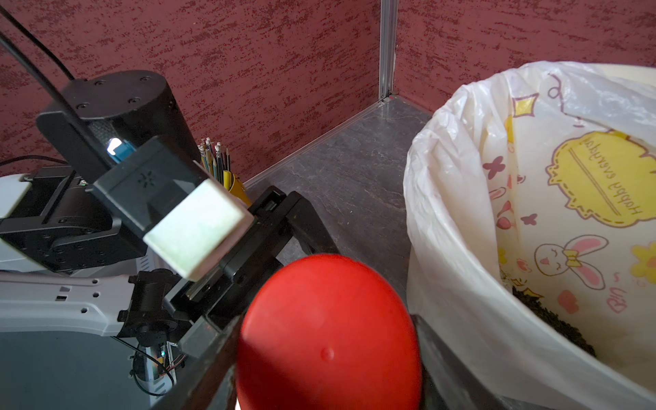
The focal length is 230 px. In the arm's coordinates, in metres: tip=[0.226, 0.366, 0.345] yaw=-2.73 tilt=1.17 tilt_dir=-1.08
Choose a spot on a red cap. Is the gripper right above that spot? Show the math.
Red cap: at (329, 349)
Going straight down, the gripper lands at: (325, 331)
Error right in the picture ~ 0.005 m
Error up in the picture ~ -0.009 m
Picture right, in the arm's axes = (cos(yaw), sin(yaw)) = (cos(-2.73), sin(-2.73)) = (-0.916, -0.400)
Picture up, in the arm's axes = (-sin(yaw), cos(yaw)) = (0.400, -0.916)
Move = error right * picture right + error up * picture up = 0.005 * (-0.916, -0.400) + (-0.009) * (0.400, -0.916) = (-0.008, 0.006) m
Target = tip + move = (0.226, 0.366) + (-0.008, 0.006) = (0.218, 0.372) m
Length of the move = sqrt((-0.008)**2 + 0.006**2) = 0.010 m
Lined up (within 0.02 m)? 0.010 < 0.02, so yes
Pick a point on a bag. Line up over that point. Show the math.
Bag: at (529, 180)
Going straight down, the gripper lands at: (325, 331)
Error right in the picture ~ 0.205 m
Error up in the picture ~ 0.155 m
Picture right, in the arm's axes = (cos(yaw), sin(yaw)) = (cos(-2.73), sin(-2.73)) = (-0.916, -0.400)
Picture up, in the arm's axes = (-sin(yaw), cos(yaw)) = (0.400, -0.916)
Move = error right * picture right + error up * picture up = 0.205 * (-0.916, -0.400) + 0.155 * (0.400, -0.916) = (-0.126, -0.224) m
Target = tip + move = (0.226, 0.366) + (-0.126, -0.224) = (0.100, 0.142) m
Length of the move = sqrt((-0.126)**2 + (-0.224)**2) = 0.257 m
Lined up to begin with (within 0.02 m)? 0.257 >= 0.02, so no
